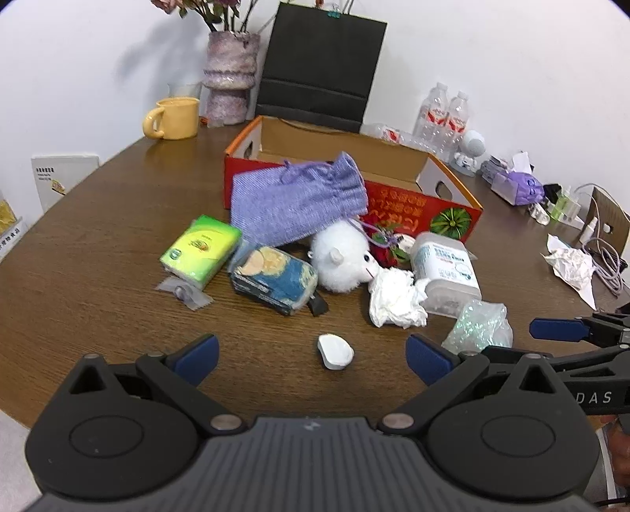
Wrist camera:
Can you see whether the spot at pixel column 131, row 137 or the spot at pixel column 286, row 349 is farther from the camera? Reply in plain English.
The spot at pixel column 131, row 137 is farther.
Can you see whether the spot at pixel column 328, row 179 or the spot at pixel column 159, row 128 is farther from the camera? Reply in plain English.
The spot at pixel column 159, row 128 is farther.
Can you see whether the spot at pixel column 240, row 396 or the spot at pixel column 283, row 208 is farther from the camera? Reply in plain English.
The spot at pixel column 283, row 208 is farther.
For the log: distance between the spot at pixel column 131, row 137 and the spot at pixel column 265, row 376? Reply in plain English.
My estimate is 0.916 m.
